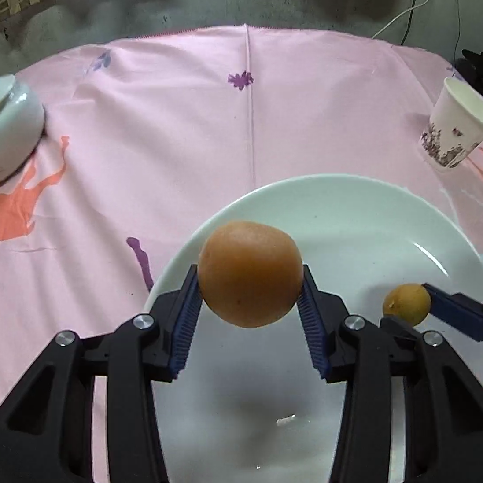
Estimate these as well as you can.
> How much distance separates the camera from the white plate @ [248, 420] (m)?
0.121
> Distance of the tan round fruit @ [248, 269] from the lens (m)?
0.092
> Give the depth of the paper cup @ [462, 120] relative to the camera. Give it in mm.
178
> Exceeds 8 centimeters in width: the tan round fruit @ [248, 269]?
No.
